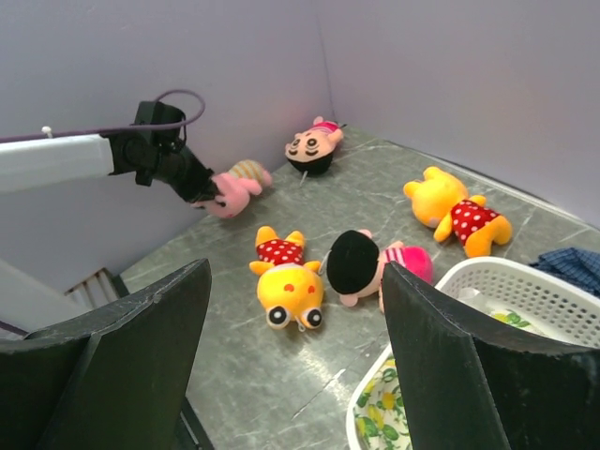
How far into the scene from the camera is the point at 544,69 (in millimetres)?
581

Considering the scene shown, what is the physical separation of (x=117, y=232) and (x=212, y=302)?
285 mm

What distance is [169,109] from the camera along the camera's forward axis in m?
0.59

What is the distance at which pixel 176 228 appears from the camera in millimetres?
894

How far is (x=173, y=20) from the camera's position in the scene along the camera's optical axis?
0.68 m

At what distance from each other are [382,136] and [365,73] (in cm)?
16.9

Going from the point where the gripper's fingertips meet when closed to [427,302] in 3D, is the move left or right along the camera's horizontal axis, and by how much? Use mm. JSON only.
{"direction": "right", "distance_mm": 37}

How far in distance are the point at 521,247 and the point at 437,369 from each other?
0.67m

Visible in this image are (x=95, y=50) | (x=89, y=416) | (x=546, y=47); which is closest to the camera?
(x=89, y=416)

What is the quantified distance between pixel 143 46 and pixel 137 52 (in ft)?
0.05

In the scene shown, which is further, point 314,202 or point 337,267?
point 314,202

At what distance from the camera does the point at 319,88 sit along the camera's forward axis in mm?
984

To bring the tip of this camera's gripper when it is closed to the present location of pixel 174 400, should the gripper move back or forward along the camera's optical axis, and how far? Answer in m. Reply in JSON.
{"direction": "back", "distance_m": 0.039}

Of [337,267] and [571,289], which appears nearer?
[571,289]

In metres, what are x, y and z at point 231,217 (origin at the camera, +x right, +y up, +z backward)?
(-0.168, 0.013, -0.817)

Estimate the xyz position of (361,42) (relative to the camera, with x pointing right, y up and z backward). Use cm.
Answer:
(12.3, 40.8, -83.0)

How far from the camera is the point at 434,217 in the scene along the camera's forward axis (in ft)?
2.24

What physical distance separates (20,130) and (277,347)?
561 millimetres

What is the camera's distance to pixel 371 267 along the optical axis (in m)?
0.60

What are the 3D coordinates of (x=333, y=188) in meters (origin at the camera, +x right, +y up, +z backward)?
(0.061, 0.080, -0.866)

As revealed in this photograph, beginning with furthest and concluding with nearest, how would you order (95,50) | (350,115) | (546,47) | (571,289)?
(350,115) > (95,50) > (546,47) > (571,289)

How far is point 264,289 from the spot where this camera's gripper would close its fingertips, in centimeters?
47.0

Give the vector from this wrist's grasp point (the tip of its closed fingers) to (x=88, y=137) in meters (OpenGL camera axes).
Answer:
(-0.279, 0.130, -0.327)

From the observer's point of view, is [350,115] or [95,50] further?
[350,115]

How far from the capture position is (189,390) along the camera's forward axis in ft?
1.95

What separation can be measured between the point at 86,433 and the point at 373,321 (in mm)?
575

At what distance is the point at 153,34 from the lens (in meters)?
0.67
